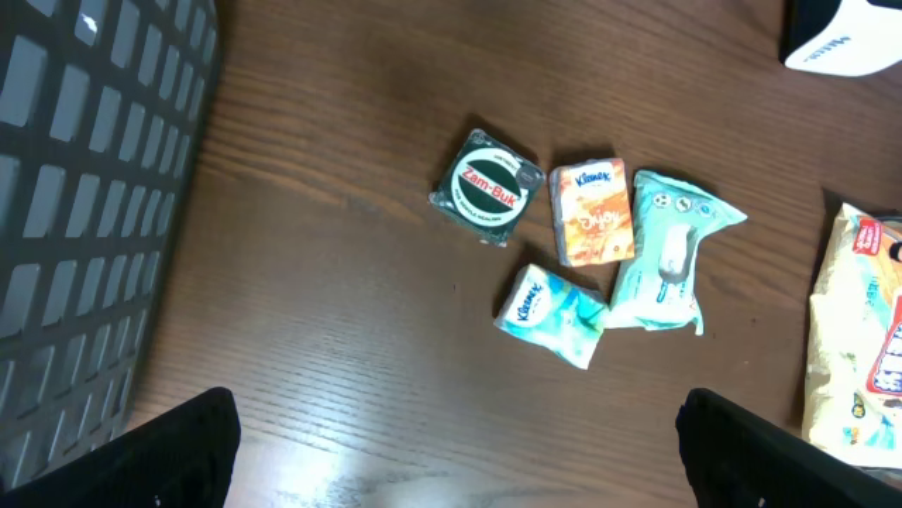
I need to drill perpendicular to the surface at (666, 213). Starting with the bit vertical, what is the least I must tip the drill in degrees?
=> 22
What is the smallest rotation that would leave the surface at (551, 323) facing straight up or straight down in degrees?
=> 6
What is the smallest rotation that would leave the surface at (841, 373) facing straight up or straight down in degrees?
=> 4
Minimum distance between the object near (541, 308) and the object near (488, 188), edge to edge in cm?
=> 2
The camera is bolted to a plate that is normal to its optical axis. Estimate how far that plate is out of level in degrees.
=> 8
